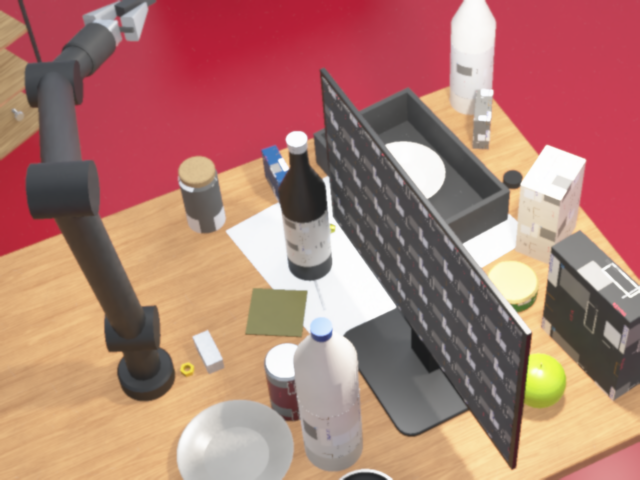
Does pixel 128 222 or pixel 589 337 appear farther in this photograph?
pixel 128 222

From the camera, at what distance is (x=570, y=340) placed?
1940 millimetres

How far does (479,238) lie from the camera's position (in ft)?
6.982

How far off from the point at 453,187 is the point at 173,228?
491 millimetres

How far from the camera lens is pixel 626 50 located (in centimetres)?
340.1

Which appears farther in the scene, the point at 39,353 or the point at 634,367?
the point at 39,353

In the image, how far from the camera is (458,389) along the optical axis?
1.817 m

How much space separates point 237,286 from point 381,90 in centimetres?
138.4

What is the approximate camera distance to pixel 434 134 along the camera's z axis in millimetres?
2231

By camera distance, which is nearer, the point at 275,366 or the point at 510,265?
the point at 275,366

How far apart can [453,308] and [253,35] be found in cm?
198.8

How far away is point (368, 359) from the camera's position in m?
1.977

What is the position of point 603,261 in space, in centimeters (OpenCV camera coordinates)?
(40.9, 3.1, 182.4)

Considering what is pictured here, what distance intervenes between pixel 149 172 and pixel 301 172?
4.506 feet

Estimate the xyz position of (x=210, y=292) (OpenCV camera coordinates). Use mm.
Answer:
(-181, 87, 2094)

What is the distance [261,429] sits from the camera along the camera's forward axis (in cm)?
191.5

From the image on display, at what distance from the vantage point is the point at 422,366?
1963 millimetres

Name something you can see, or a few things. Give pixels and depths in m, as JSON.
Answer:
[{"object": "can", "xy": [516, 284], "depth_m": 2.021}, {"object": "box", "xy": [594, 313], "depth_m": 1.832}]
